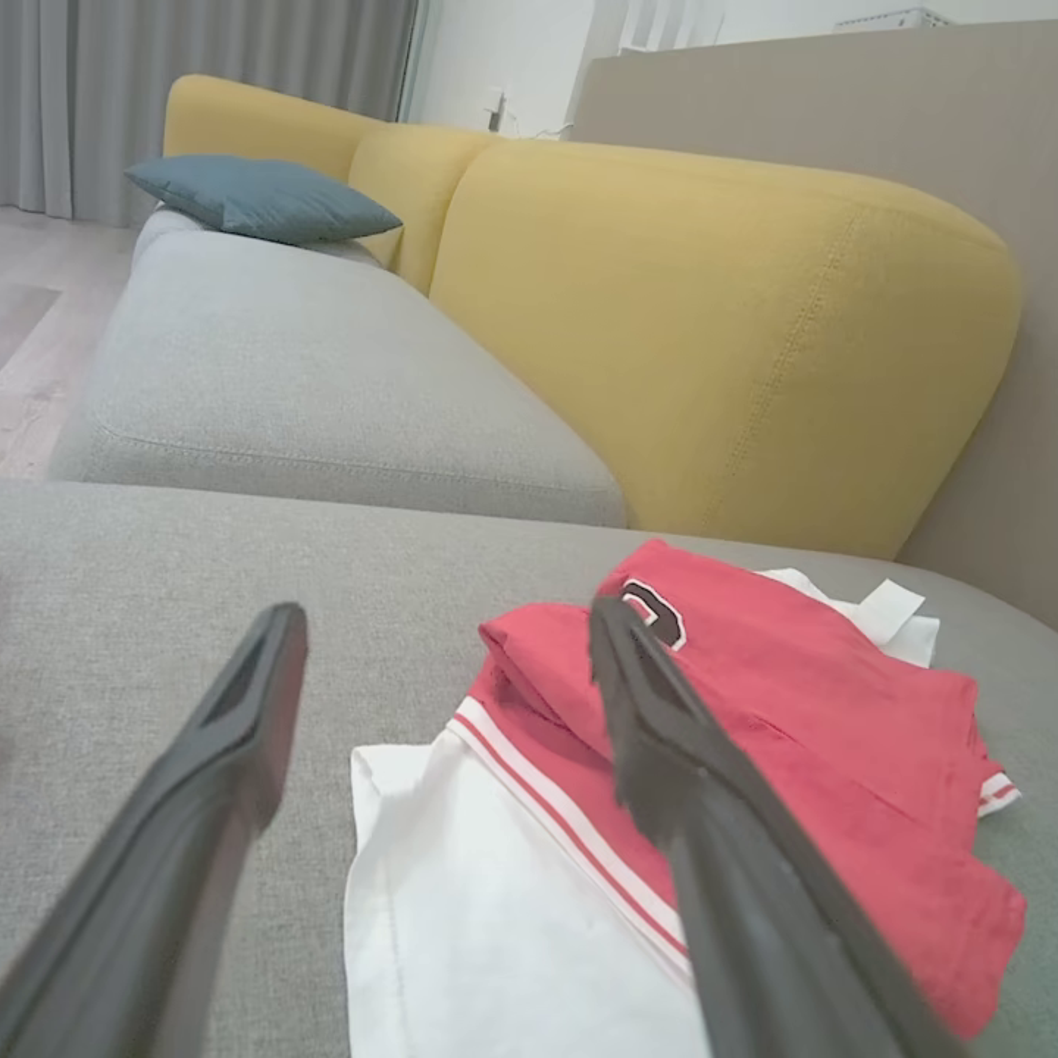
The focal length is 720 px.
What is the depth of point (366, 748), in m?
0.271
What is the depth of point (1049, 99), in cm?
71.9
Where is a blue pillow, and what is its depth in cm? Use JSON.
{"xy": [269, 200], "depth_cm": 155.1}
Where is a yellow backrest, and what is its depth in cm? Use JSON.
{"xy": [745, 310], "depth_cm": 68.1}
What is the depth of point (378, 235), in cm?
187.0
